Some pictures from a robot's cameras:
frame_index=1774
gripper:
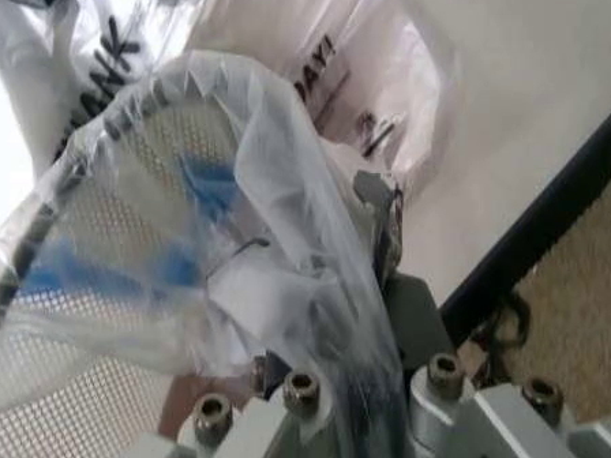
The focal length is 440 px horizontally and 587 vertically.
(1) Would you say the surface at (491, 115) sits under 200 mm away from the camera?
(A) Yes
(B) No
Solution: B
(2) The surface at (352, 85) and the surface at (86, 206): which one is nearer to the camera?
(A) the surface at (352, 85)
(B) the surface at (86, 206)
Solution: B
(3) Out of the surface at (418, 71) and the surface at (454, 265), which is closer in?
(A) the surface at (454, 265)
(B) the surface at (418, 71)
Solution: B
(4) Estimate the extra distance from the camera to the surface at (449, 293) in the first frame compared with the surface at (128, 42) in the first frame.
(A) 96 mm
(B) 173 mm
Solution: B
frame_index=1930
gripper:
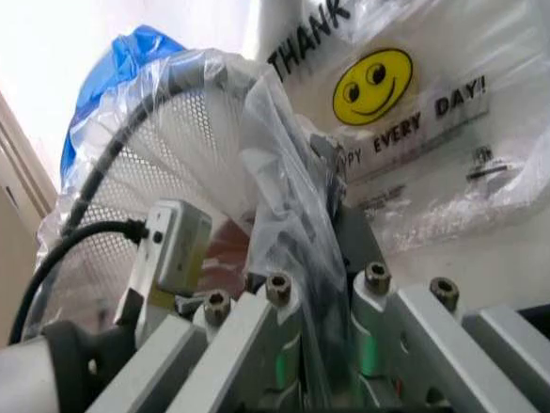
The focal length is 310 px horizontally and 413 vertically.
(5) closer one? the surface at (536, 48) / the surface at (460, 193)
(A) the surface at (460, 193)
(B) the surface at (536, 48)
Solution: B
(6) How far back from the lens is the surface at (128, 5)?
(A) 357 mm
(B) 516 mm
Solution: B
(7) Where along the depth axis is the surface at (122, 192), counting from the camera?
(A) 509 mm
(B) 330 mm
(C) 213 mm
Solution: C
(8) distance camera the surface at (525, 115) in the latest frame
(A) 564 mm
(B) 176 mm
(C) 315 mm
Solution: C
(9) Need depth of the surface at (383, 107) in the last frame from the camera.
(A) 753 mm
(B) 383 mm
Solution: B
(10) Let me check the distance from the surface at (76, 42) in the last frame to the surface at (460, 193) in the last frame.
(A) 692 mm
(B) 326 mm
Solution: A
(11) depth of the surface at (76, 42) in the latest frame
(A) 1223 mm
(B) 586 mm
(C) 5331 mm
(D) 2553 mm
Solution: B
